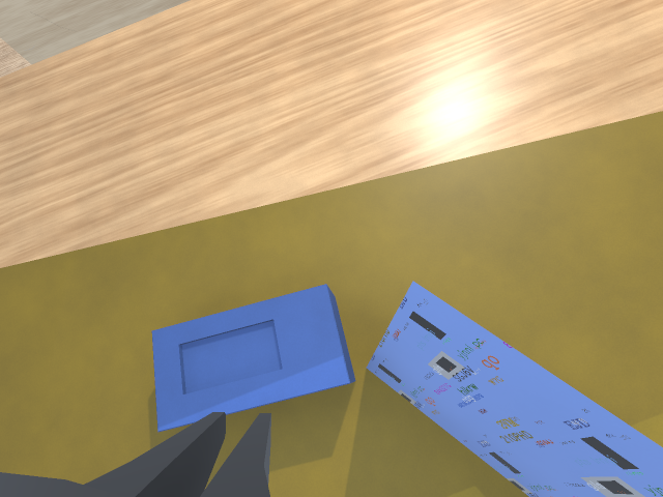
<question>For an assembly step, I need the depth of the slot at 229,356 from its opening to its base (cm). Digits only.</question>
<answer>0.3</answer>
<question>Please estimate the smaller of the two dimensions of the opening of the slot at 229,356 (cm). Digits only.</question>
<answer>2.7</answer>
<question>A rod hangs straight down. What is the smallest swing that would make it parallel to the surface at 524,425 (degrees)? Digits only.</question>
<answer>19</answer>
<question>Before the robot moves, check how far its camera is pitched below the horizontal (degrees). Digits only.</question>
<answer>70</answer>
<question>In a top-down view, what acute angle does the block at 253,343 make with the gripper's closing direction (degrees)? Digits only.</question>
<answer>15</answer>
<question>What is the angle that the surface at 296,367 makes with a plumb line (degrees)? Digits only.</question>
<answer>90</answer>
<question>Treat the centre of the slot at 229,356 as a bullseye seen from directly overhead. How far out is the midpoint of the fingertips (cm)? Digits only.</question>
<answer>4.5</answer>
